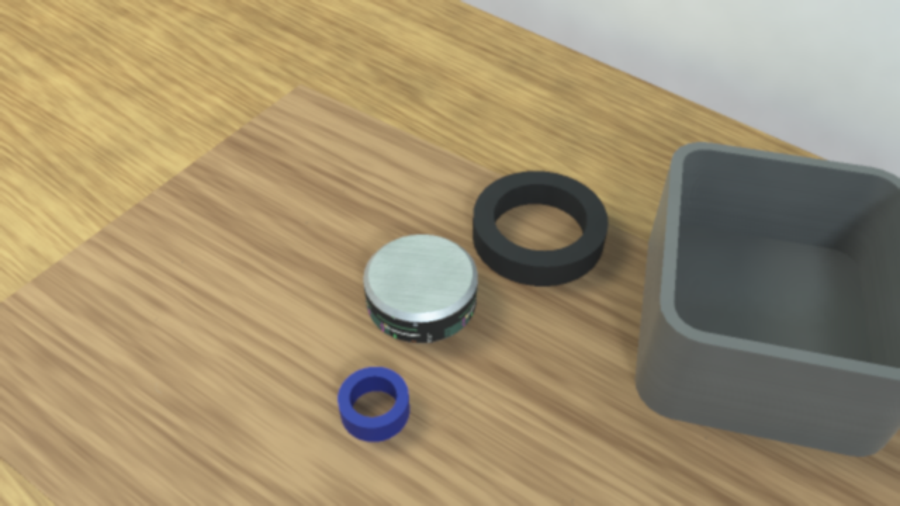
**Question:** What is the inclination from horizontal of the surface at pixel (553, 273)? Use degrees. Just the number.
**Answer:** 89

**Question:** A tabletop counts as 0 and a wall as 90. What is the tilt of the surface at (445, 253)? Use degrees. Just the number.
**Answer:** 0

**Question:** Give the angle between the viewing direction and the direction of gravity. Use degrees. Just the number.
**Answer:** 42

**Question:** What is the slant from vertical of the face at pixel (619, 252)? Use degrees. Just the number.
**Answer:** 90

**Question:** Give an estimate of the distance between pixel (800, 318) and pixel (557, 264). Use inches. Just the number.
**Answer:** 7.3

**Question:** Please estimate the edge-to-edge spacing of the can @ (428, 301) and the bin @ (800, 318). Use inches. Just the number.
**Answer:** 4.9

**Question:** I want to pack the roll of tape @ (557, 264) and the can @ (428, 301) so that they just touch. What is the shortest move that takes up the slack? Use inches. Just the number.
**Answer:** 0.8

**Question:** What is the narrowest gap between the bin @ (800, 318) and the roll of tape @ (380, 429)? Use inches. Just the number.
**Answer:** 6.3

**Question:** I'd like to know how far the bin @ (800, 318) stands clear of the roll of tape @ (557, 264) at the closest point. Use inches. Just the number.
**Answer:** 1.4

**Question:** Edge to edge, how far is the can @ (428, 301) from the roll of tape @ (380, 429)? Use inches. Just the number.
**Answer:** 1.4

